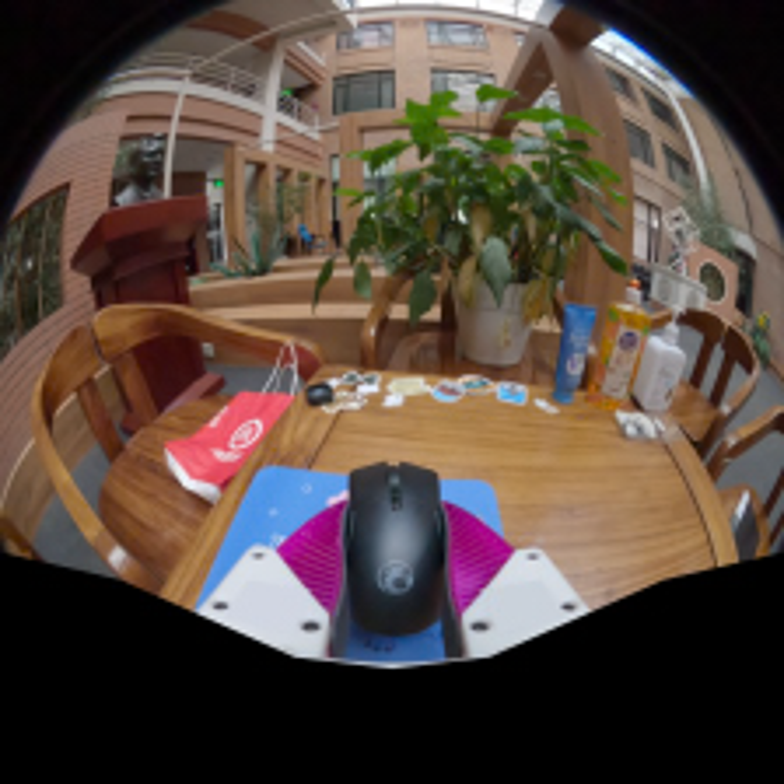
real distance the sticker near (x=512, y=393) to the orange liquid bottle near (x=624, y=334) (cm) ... 21.4
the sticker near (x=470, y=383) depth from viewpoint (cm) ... 50.6
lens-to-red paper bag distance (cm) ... 48.2
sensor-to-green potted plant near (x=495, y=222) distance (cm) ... 73.2
